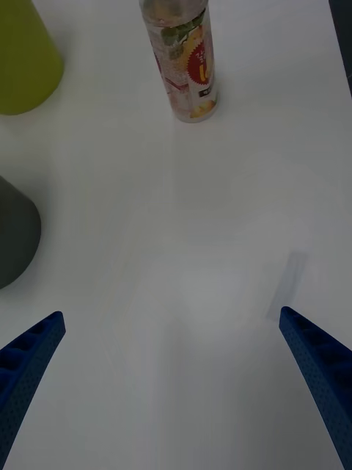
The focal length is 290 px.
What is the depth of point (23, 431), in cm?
32.2
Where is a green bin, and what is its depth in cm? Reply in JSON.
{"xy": [25, 62], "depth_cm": 41.6}
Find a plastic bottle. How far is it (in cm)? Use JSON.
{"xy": [184, 62], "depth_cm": 30.3}
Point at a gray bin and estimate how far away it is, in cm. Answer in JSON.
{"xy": [15, 236], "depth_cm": 34.5}
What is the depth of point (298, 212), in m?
0.331
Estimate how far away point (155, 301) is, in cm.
33.6
